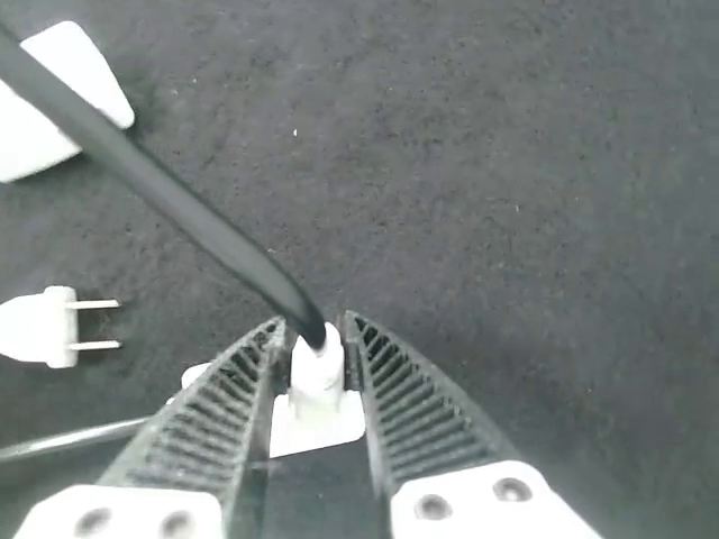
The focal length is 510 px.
Q1. What depth does the camera see the small white connector at (316, 386) at?
A1. About 11.6 cm.

Q2. how far away is the point at (37, 392) from the camera in this shot
A2. About 15.9 cm.

Q3. The small white connector at (316, 386) and the point at (314, 509): distance?
A3. About 6.3 cm.

Q4. depth of the point at (643, 262)
A4. About 17.1 cm.

Q5. Where along the depth axis is the point at (314, 509), counting from the camera?
A5. About 15.7 cm.

